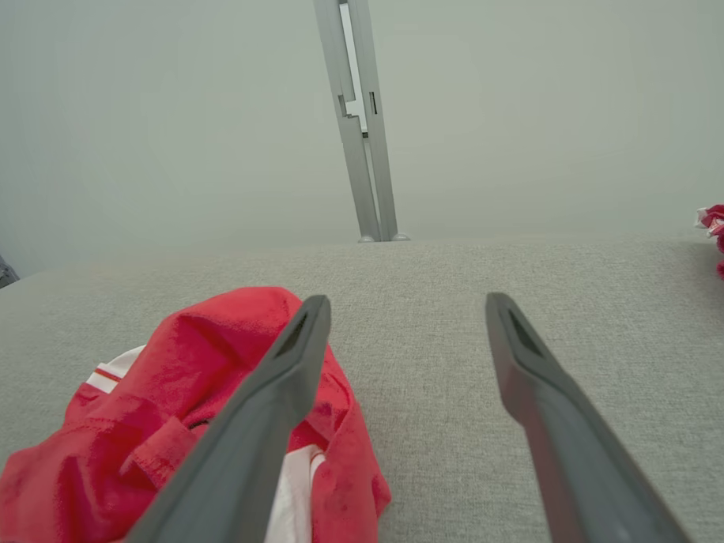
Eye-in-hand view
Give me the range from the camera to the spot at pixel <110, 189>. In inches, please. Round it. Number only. 34
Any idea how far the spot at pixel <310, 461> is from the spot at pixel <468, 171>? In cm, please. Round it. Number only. 61
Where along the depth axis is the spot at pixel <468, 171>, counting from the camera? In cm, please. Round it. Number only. 68
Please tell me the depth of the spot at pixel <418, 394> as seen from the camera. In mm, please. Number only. 241
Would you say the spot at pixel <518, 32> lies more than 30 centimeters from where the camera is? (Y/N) Y
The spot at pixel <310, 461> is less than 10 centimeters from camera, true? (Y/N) N
